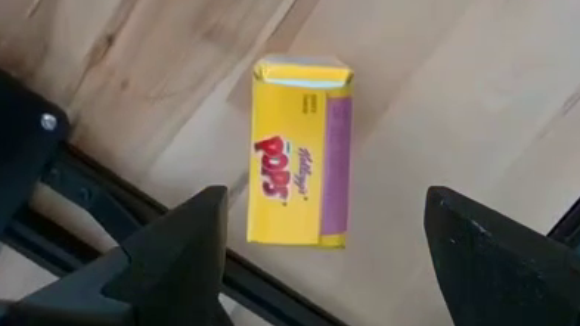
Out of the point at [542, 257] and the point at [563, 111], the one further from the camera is the point at [563, 111].
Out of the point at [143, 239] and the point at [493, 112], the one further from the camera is the point at [493, 112].
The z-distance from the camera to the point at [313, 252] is thirty-three centimetres.
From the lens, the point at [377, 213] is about thirty-three centimetres away.
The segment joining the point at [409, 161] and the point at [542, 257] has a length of twenty-five centimetres.
